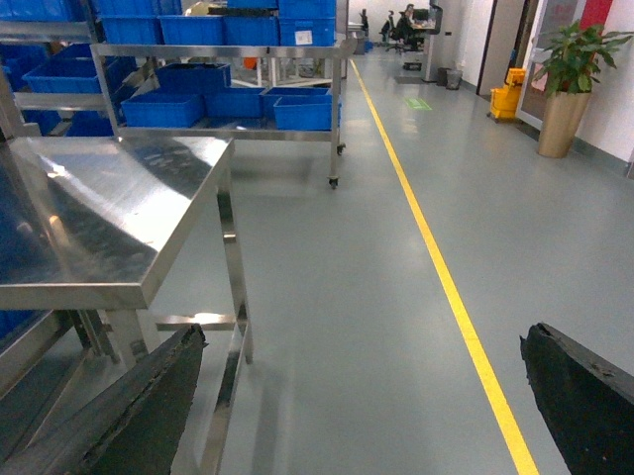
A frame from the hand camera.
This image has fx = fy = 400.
Guess how far the rack at <219, 50> is from the lens. Report lengths in meters.
2.351 metres
How far would I have to move to get from the spot at <553, 394> to the spot at <430, 339> in a straight line (meters)?
1.482 metres
So which is further, the spot at <129, 422> or the table at <110, 219>?
the table at <110, 219>
